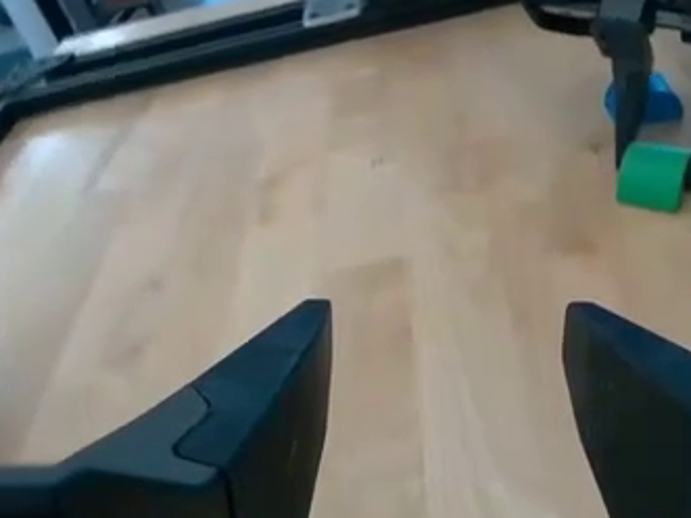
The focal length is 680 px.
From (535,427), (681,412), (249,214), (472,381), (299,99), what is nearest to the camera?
(681,412)

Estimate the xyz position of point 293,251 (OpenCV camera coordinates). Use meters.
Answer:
(-0.029, -0.004, 0.383)

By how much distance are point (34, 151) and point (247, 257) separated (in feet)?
0.93

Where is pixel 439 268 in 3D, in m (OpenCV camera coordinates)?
(0.048, 0.005, 0.342)

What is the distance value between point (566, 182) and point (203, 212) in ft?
0.73

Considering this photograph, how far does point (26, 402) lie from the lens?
35.2 centimetres

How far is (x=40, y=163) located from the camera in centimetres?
54.8

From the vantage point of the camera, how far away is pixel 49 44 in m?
2.37

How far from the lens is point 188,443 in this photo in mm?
65

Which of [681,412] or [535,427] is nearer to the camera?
[681,412]

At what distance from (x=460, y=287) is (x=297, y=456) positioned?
0.831ft

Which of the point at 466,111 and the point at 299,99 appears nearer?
the point at 466,111

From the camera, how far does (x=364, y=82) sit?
1.676 feet

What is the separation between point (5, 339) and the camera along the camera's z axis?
39.5cm

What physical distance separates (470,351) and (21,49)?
366.2 cm

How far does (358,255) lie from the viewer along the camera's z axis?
1.197ft

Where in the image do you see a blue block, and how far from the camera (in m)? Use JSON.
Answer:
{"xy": [660, 97], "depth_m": 0.373}

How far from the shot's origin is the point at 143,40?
2.172ft
